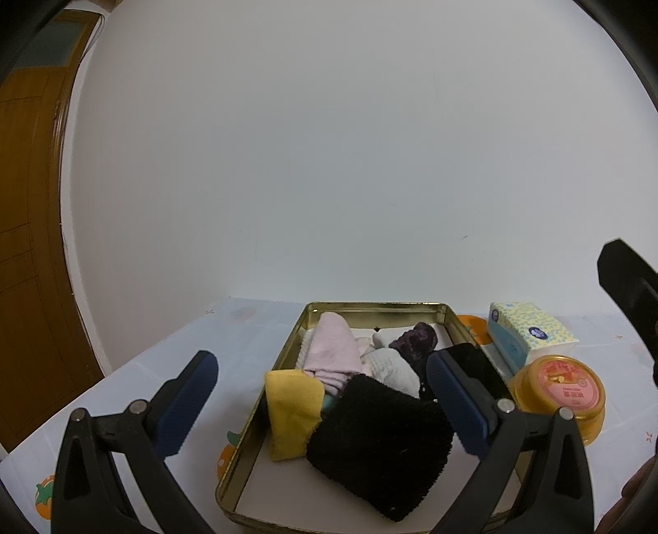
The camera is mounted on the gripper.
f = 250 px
Q: What's the distance between the spot at column 269, row 432 and the spot at column 211, row 88 (centimetres)?
A: Around 52.8 cm.
Q: is the spot at column 211, row 88 closer than 57 cm to the camera
A: Yes.
Q: Is the spot at column 269, row 432 or the spot at column 379, row 73 the nearer one?
A: The spot at column 269, row 432.
Q: Need to know the nearer one: the spot at column 221, row 462 or the spot at column 284, row 121.
A: The spot at column 221, row 462.
Q: Determine whether the spot at column 360, row 210 is positioned at a distance of less than 90 cm from the camera.
A: Yes.
Q: From the viewpoint of this shot, is the spot at column 363, row 84 under 52 cm away?
A: Yes.
